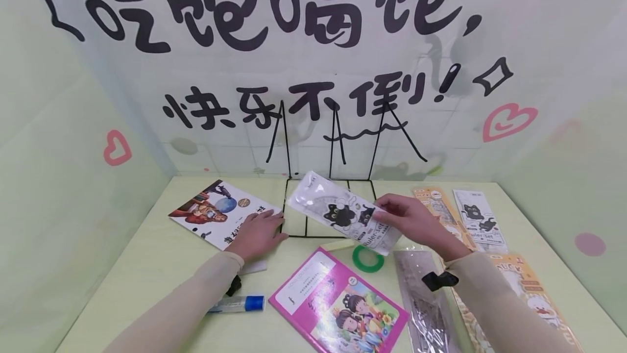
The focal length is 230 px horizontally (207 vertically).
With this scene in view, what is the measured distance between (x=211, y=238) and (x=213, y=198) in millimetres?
131

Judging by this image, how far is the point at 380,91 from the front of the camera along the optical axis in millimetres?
461

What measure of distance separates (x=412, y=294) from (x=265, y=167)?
490 mm

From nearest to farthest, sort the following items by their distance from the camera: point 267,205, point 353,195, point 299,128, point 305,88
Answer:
point 353,195 < point 305,88 < point 299,128 < point 267,205

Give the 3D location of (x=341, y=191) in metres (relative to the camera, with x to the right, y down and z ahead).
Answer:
(0.047, 0.032, 0.398)

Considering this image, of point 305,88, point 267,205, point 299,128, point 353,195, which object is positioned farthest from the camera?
point 267,205

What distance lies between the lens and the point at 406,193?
650 millimetres

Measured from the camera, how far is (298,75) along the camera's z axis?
44.6 cm

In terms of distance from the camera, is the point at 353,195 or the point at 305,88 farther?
the point at 305,88

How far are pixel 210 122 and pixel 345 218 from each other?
38.8cm

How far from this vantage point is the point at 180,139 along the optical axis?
0.577 metres

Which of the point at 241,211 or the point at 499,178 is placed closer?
the point at 241,211

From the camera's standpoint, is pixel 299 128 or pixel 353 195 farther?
pixel 299 128

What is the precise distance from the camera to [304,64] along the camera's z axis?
0.430 m

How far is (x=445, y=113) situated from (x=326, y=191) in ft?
1.141

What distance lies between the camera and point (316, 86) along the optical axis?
0.462 metres

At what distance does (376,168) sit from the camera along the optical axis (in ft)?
2.179

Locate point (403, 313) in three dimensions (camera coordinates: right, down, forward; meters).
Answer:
(0.162, 0.278, 0.416)

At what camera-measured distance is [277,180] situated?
68.3 cm

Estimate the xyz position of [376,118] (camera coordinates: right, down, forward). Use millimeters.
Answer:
(140, -142, 516)

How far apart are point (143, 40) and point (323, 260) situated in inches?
22.21

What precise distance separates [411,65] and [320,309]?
0.533 m

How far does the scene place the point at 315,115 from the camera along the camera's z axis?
51.5 centimetres
